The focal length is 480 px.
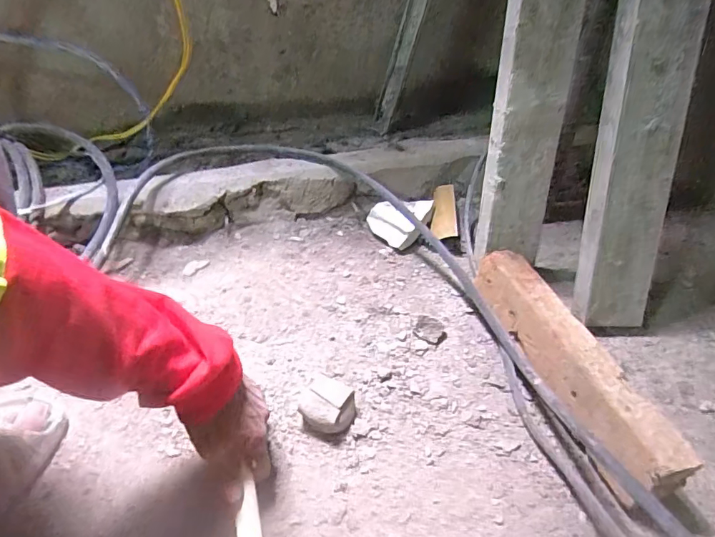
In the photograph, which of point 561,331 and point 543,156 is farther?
point 543,156

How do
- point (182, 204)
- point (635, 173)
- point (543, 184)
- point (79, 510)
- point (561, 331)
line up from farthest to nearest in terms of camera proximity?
point (182, 204)
point (543, 184)
point (635, 173)
point (561, 331)
point (79, 510)

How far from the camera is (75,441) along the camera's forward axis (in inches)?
20.23

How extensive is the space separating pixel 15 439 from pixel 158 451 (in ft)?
0.441

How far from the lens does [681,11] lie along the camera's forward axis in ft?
1.789

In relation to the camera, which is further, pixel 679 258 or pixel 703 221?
pixel 703 221

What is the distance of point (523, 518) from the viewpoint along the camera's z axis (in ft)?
1.523

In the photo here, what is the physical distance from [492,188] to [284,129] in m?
0.568

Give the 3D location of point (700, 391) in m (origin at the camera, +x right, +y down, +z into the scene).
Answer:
(0.424, 0.151, 0.592)

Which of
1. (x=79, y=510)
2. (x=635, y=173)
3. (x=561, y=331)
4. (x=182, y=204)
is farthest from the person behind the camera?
(x=182, y=204)

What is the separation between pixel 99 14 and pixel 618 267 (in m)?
0.972

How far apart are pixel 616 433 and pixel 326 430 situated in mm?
290

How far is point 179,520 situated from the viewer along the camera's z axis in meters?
0.461

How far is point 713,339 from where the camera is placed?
667 mm

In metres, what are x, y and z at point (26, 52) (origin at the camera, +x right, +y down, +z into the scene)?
(-0.590, -0.385, 0.855)

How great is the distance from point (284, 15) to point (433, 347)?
0.741m

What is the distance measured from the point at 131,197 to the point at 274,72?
0.439 m

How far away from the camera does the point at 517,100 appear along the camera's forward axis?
24.17 inches

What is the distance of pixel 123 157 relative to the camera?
91.9 cm

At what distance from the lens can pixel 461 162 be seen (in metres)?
0.893

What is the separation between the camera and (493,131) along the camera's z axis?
0.671 meters

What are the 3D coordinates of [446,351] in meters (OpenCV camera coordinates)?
(0.116, 0.108, 0.627)

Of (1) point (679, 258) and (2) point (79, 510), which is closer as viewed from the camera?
(2) point (79, 510)
